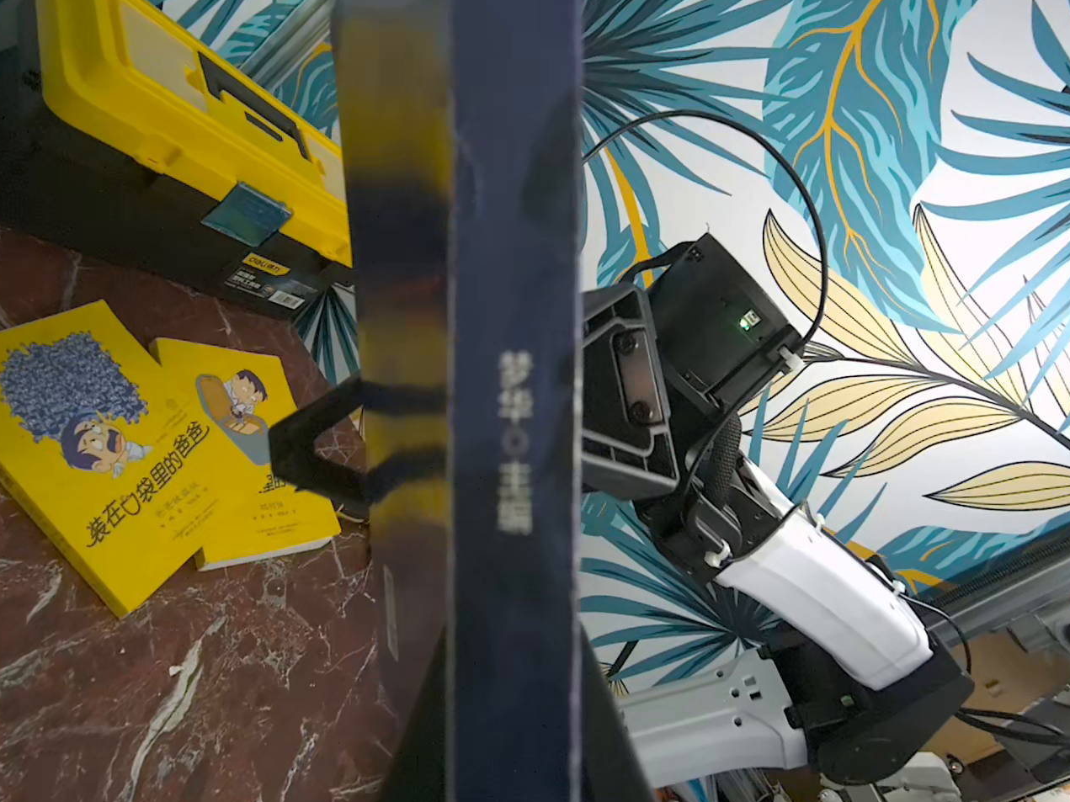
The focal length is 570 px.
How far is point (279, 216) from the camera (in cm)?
58.2
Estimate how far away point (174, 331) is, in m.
0.582
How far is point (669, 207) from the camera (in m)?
0.692
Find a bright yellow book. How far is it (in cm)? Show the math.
Position in the image: (95, 438)
Endpoints: (3, 332), (194, 552)
Apparent size = √((194 − 3)² + (552 − 332)²) = 291 px
Physical size ≈ 21.0 cm
Depth = focal length × physical size / apparent size = 570 × 21.0 / 291 = 41.1 cm
